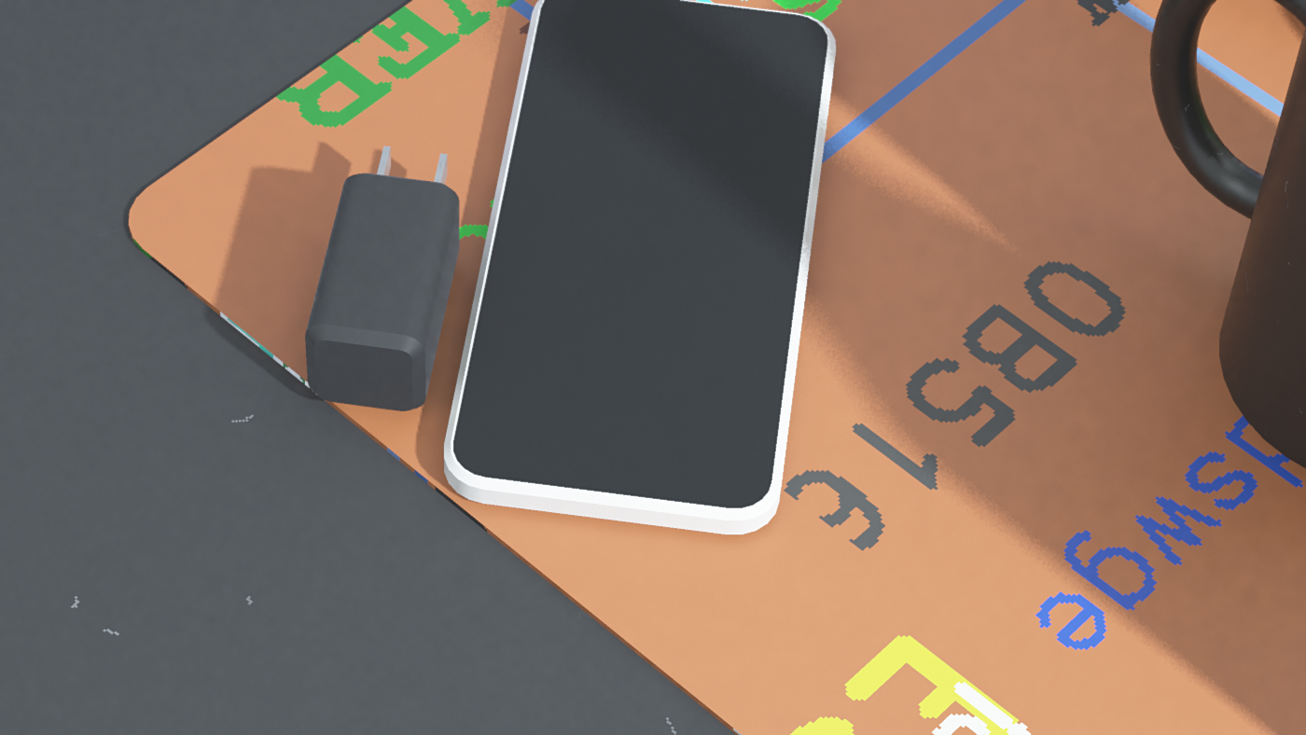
From the viewpoint of this photo, the charger near 383,289 is 714 millimetres away.
The distance from the camera to the phone near 646,266 is 744 millimetres.
From the viewpoint of this photo, the spot at 587,83 is 777 millimetres away.
The spot at 13,234 appears at a camera distance of 755 millimetres.
The spot at 379,530 is at a depth of 710 millimetres.
The spot at 553,244 sits 747 millimetres from the camera.
